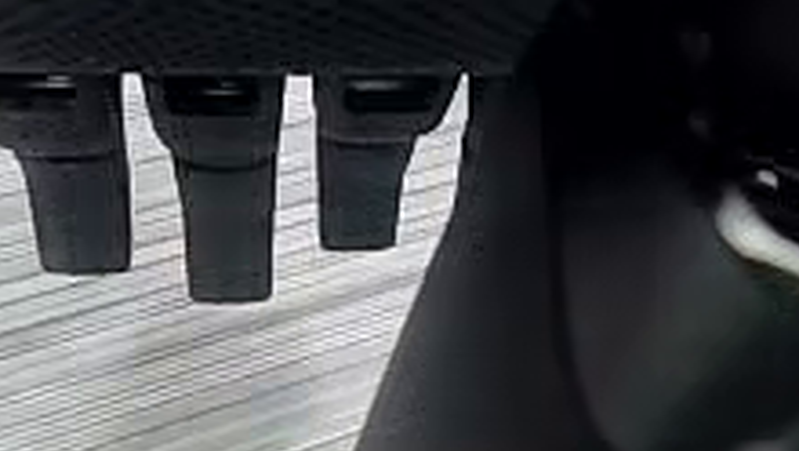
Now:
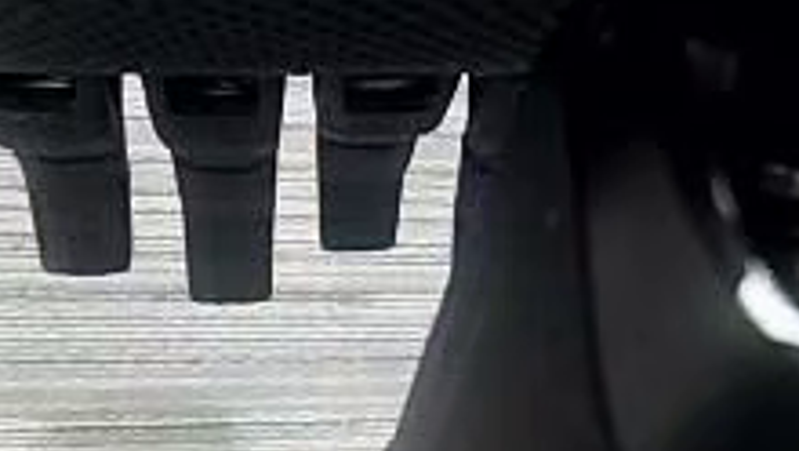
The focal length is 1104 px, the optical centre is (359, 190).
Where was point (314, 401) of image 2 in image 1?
hidden
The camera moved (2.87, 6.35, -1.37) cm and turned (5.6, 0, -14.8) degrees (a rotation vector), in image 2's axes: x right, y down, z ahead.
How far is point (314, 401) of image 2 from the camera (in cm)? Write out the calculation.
Match in image 1: hidden, so can't triangulate
Depth: about 59.9 cm
